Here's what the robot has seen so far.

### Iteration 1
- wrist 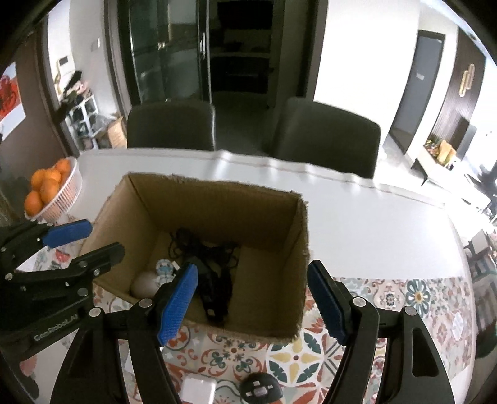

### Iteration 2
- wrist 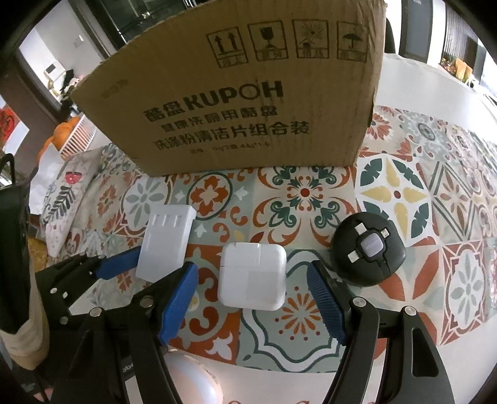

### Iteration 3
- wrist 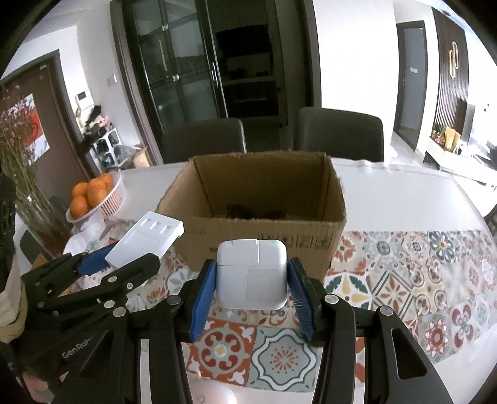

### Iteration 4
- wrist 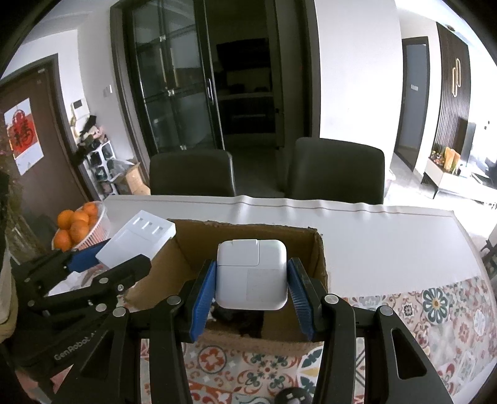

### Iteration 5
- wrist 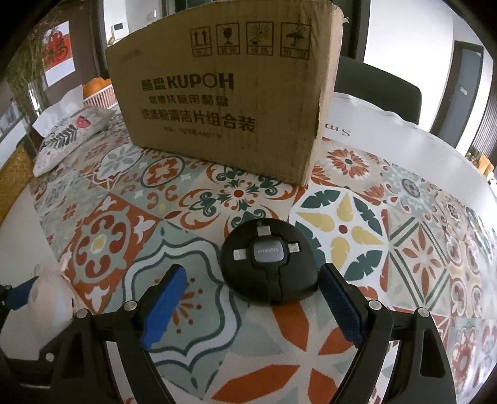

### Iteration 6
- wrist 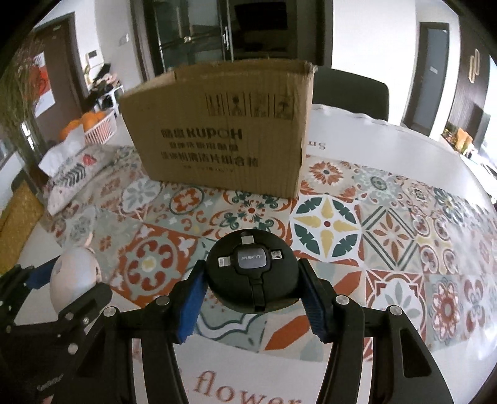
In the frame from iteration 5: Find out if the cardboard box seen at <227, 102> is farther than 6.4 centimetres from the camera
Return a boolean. true
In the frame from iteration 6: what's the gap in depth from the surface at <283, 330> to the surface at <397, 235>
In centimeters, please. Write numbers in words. five centimetres
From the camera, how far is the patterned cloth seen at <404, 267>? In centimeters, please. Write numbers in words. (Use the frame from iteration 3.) twenty-seven centimetres
